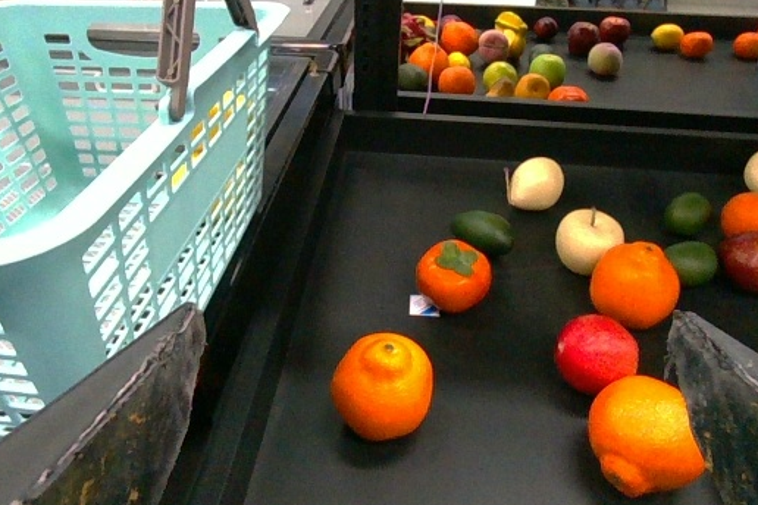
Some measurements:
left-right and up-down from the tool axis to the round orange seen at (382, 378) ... left by 1.0 centimetres; down by 31.1 centimetres
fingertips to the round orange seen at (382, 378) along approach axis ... 28.3 centimetres
